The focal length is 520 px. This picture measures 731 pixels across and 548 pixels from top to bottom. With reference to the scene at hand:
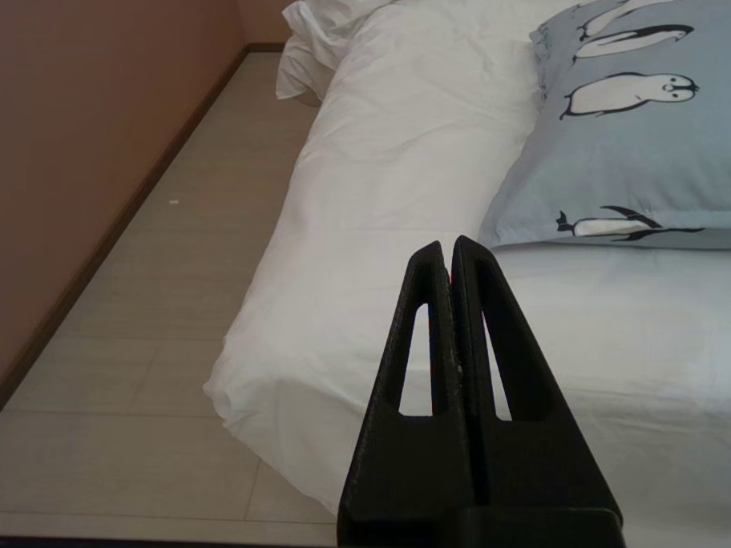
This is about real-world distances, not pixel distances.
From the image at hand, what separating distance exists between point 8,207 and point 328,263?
97.9 cm

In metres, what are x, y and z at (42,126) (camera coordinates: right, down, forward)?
(-0.745, -0.340, 1.247)

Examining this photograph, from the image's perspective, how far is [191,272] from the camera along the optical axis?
1379 mm

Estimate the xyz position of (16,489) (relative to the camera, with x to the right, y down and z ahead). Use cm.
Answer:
(-65.0, 40.2, 99.8)

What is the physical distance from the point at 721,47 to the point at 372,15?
0.753 metres

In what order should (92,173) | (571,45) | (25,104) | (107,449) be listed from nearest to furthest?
(571,45) < (107,449) < (25,104) < (92,173)

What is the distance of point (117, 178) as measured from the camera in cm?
152.0

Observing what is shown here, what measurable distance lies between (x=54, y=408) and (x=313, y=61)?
941mm

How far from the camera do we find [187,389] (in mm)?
1119

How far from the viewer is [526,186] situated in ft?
1.491

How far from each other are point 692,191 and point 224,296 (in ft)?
3.613

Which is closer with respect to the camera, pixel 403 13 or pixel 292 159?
pixel 403 13

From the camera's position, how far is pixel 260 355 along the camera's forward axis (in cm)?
45.6

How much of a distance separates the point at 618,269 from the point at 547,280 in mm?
68

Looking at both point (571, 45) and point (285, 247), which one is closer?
point (285, 247)

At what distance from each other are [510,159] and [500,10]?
0.583m

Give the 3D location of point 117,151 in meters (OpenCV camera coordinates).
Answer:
(-0.703, -0.347, 1.521)

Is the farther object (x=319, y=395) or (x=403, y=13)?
(x=403, y=13)

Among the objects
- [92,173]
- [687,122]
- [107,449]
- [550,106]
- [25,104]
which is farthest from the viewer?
[92,173]

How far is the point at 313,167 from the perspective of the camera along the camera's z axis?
648mm

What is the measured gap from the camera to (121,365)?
1.181 meters

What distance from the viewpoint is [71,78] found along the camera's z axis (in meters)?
1.335

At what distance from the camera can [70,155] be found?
133.4 centimetres
